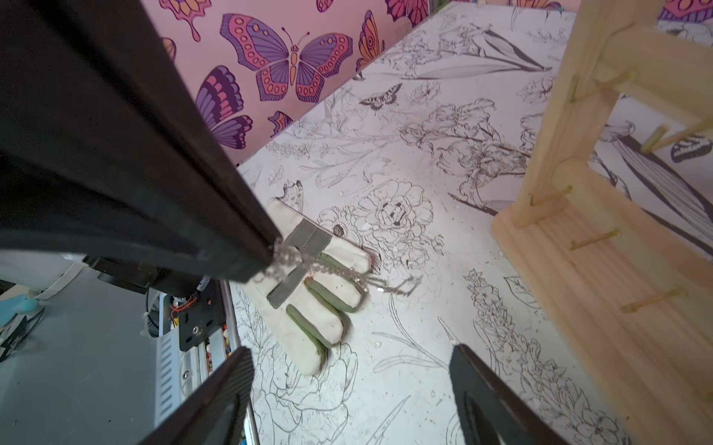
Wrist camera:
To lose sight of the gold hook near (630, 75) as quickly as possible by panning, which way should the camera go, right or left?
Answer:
Left.
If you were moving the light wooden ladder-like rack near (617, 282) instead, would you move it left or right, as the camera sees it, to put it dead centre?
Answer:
Left.
